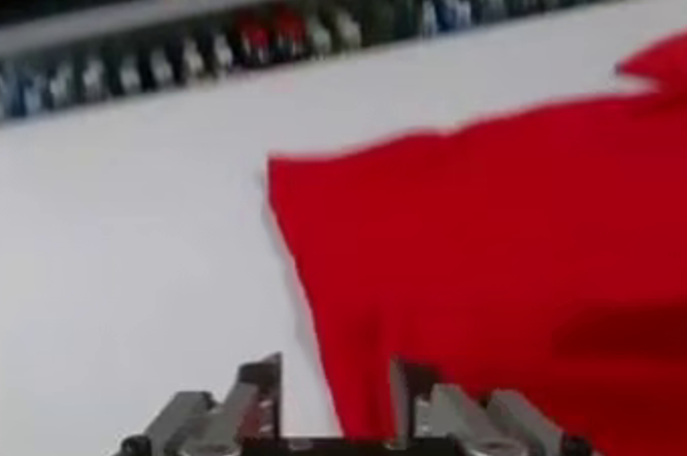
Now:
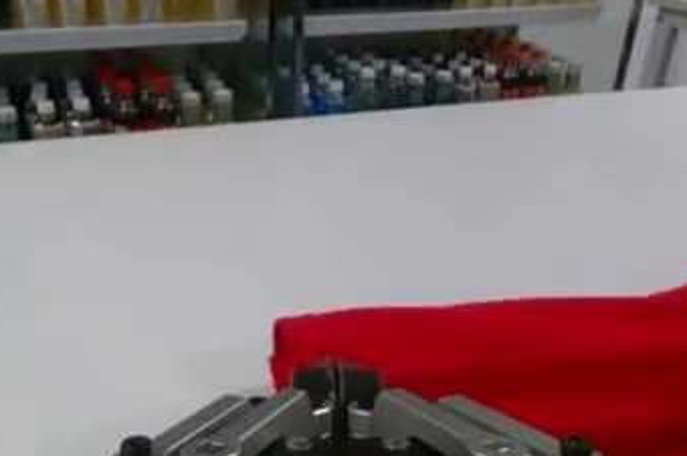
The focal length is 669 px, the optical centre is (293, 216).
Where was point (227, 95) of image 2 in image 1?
[355, 31]
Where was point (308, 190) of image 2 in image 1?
[340, 115]
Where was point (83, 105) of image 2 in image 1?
[226, 56]
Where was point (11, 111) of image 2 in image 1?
[168, 69]
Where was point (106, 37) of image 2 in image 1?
out of view
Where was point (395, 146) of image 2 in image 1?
[431, 69]
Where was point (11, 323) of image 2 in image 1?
[109, 222]
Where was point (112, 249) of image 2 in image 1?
[182, 171]
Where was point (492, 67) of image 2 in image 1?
out of view
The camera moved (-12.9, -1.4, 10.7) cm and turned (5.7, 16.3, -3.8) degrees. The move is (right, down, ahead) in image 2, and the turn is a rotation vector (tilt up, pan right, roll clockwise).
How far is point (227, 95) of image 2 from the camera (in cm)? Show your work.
In image 1: (355, 31)
Lens distortion: small
Corrected for the turn = (355, 31) rotated by (-5.7, -16.3, 3.8) degrees = (174, 98)
Parallax in x = 174 - 227 = -53 px
Pixels from centre = 174 - 293 = -119 px
Depth = (focal length * move right - pixels from centre * move ahead) / parallax = (669 * (-12.9) - (-119) * 10.7) / (-53) = (-8630.1 - (-1273.3)) / (-53) = -7356.8 / (-53) = 138.8 cm
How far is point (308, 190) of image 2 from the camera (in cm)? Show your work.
In image 1: (340, 115)
Lens distortion: small
Corrected for the turn = (340, 115) rotated by (-5.7, -16.3, 3.8) degrees = (152, 178)
Parallax in x = 152 - 308 = -156 px
Pixels from centre = 152 - 293 = -141 px
Depth = (focal length * move right - pixels from centre * move ahead) / parallax = (669 * (-12.9) - (-141) * 10.7) / (-156) = (-8630.1 - (-1508.7)) / (-156) = -7121.4 / (-156) = 45.6 cm
